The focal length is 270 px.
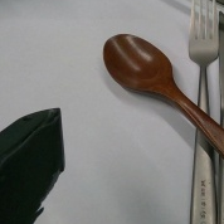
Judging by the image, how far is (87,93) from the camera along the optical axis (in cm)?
20.5

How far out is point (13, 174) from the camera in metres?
0.066

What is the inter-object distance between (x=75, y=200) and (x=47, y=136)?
88 millimetres

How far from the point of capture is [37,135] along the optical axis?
2.90 inches

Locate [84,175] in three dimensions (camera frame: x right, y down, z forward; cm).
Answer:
(-1.4, 3.6, 16.3)

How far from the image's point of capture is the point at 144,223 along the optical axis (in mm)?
136

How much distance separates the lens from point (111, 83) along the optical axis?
205 mm

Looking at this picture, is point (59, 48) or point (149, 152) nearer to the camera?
point (149, 152)

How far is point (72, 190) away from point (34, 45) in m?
0.153

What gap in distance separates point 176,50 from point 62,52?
9.9 cm

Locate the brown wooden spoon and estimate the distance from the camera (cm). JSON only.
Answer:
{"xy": [201, 116], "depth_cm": 14.8}

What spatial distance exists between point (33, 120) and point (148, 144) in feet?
0.316

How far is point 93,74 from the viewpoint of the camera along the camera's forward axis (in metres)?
0.216

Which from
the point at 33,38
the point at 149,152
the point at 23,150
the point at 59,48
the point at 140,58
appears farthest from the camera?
the point at 33,38

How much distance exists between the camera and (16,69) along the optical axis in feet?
0.804

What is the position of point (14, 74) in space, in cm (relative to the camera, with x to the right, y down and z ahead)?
(-7.8, -3.1, 24.1)

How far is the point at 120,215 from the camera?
14.2cm

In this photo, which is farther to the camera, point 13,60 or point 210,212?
point 13,60
